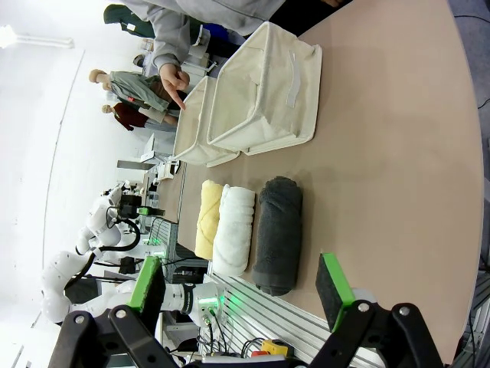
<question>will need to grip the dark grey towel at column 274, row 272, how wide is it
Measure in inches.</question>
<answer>about 3.1 in</answer>
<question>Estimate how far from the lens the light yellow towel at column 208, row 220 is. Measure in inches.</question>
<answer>about 30.4 in</answer>
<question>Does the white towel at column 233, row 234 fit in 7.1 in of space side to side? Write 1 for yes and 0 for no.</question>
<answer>1</answer>
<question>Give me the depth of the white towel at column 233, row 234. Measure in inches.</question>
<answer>about 24.6 in</answer>
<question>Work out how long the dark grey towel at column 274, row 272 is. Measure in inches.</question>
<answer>about 8.5 in</answer>
